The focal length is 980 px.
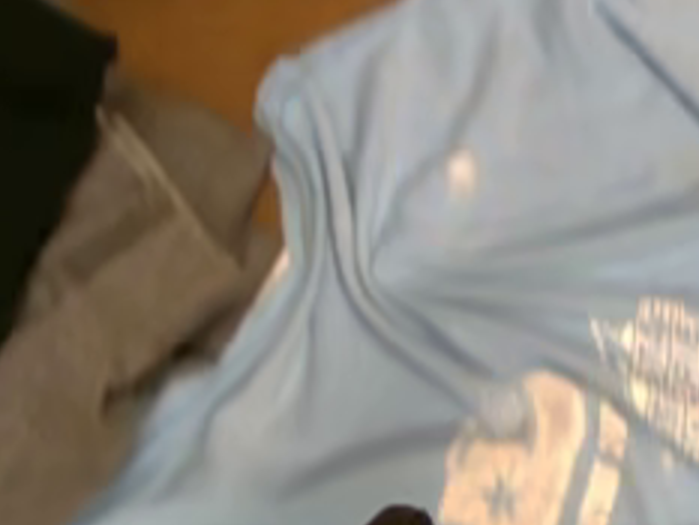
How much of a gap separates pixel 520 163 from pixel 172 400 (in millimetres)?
182

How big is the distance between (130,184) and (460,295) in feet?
0.473

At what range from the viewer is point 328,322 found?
44.3cm

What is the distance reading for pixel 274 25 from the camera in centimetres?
47.8

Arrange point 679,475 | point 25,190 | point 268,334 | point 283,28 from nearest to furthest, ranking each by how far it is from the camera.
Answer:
point 25,190 < point 679,475 < point 268,334 < point 283,28

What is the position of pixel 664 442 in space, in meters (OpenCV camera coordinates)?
(0.136, 0.079, 0.410)

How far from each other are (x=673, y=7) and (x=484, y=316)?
178 mm

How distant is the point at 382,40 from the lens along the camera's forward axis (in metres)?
0.469

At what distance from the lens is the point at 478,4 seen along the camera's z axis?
0.466m

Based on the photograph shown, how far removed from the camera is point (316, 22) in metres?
0.475

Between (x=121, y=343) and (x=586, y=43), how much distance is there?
24.6 cm

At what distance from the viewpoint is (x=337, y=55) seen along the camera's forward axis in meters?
0.470

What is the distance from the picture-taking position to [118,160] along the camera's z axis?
390 mm

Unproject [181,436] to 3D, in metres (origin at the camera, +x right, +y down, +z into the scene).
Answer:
(-0.067, 0.072, 0.442)

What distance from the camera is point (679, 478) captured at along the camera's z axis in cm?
40.6

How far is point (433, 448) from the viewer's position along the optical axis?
1.395 ft

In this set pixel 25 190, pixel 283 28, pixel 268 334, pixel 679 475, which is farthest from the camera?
pixel 283 28

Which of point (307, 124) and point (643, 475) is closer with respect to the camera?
point (643, 475)

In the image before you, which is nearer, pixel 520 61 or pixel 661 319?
pixel 661 319

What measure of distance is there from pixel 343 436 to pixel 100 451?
0.101 metres

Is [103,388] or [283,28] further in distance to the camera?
[283,28]

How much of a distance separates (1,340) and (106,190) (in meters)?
0.063

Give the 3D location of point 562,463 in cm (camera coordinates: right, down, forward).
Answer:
(9.1, 8.7, 41.5)
